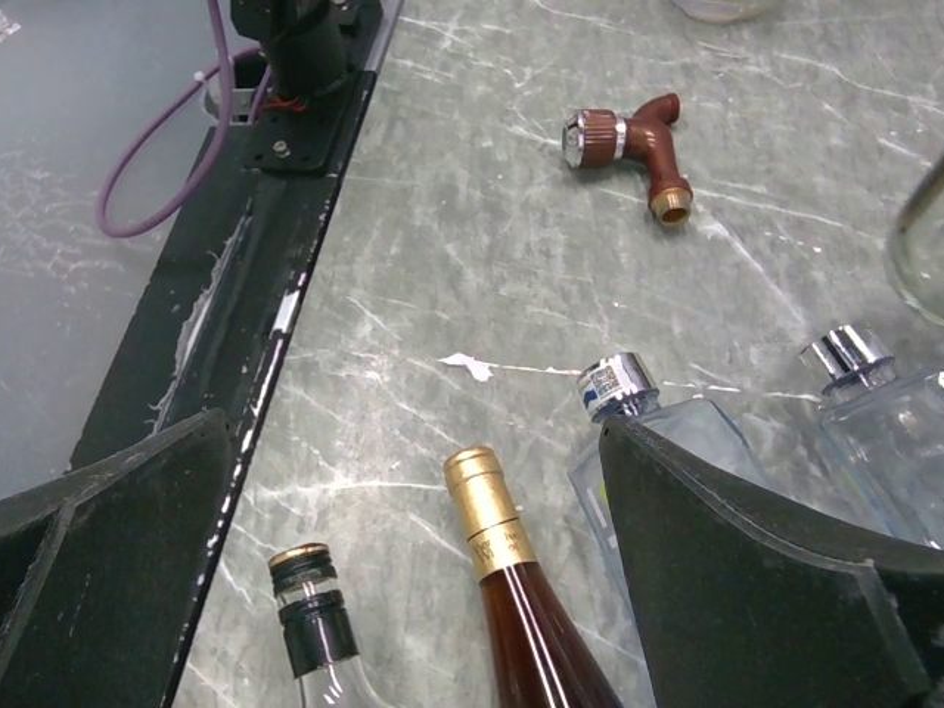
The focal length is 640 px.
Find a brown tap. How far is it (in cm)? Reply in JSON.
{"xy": [604, 136], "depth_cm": 42.0}
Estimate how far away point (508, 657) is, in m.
0.274
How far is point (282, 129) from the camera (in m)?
0.504
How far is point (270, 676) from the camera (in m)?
0.329
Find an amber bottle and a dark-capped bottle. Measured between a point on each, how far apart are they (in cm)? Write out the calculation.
Amber bottle: at (550, 677), depth ≈ 26.4 cm
Dark-capped bottle: at (320, 645), depth ≈ 26.7 cm
Gap across the image ≈ 9.7 cm
Depth gap = 26.7 - 26.4 = 0.3 cm
Total distance = sqrt(gap across the image^2 + depth gap^2) = sqrt(9.7^2 + 0.3^2) = 9.7 cm
